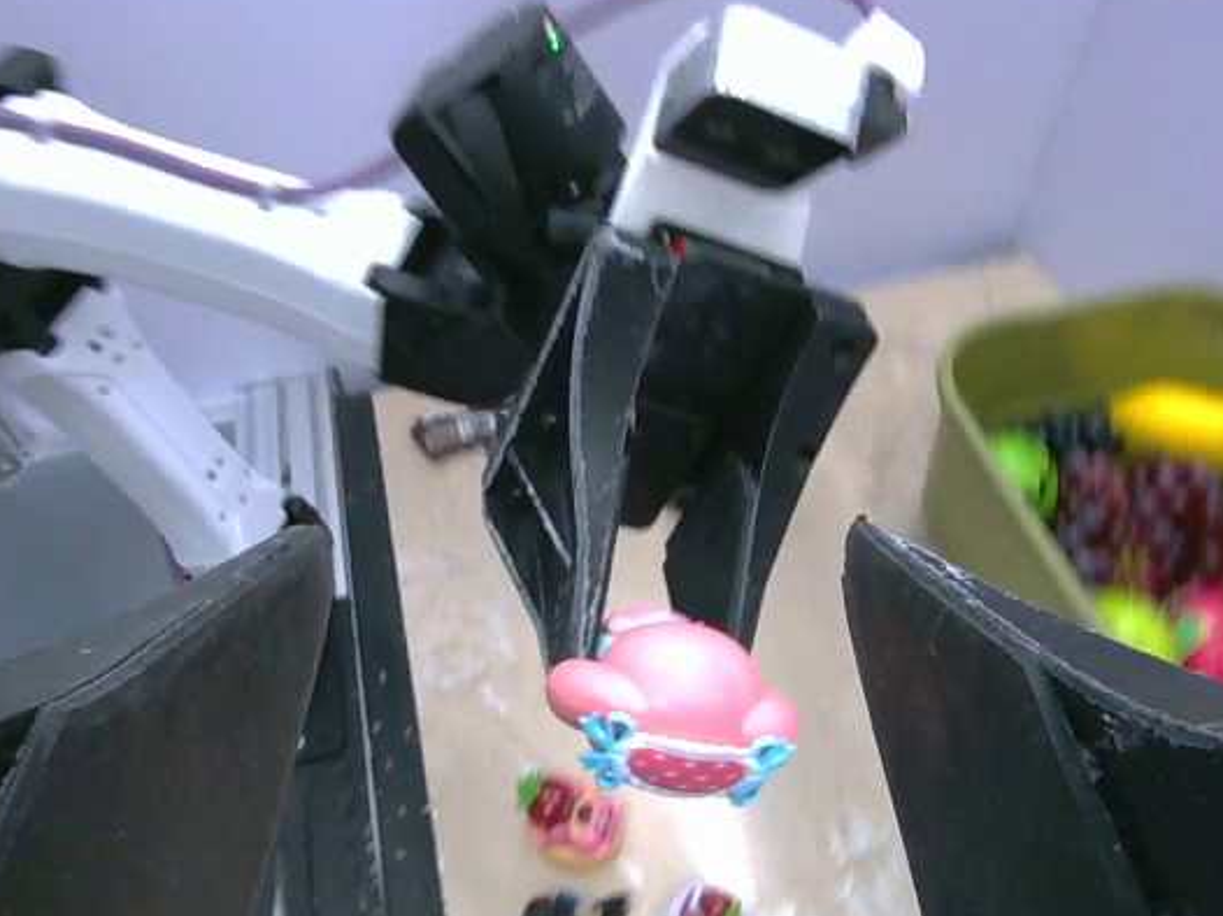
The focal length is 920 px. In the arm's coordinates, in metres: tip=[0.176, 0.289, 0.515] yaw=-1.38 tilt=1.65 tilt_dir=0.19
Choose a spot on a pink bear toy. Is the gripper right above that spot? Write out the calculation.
Pink bear toy: pixel (675, 710)
Where the gripper would land: (599, 735)
Offset right in the picture ~ 0.016 m
Offset up in the picture ~ 0.001 m
Picture right, in the arm's axes = (cos(yaw), sin(yaw)) = (cos(-1.38), sin(-1.38)) = (0.190, -0.982)
Picture up, in the arm's axes = (-sin(yaw), cos(yaw)) = (0.982, 0.190)
Move = offset right * picture right + offset up * picture up = 0.016 * (0.190, -0.982) + 0.001 * (0.982, 0.190) = (0.004, -0.016) m
New position = tip + move = (0.176, 0.289) + (0.004, -0.016) = (0.180, 0.273) m
Distance to move = sqrt(0.004**2 + (-0.016)**2) = 0.016 m
Lined up (within 0.02 m)? 0.016 < 0.02, so yes
